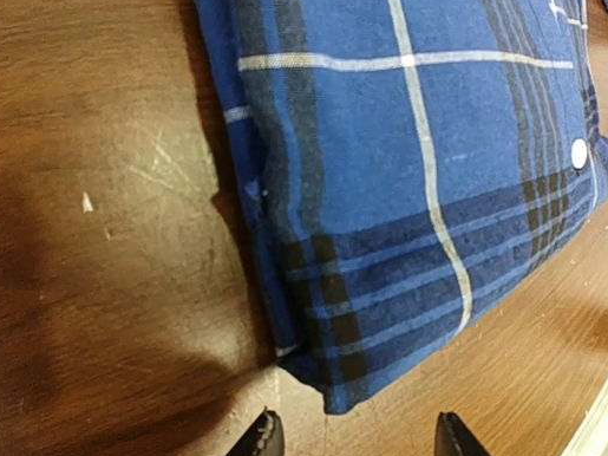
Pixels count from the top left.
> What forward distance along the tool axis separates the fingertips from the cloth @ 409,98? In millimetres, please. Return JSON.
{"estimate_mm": 46}
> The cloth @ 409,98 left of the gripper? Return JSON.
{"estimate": false}
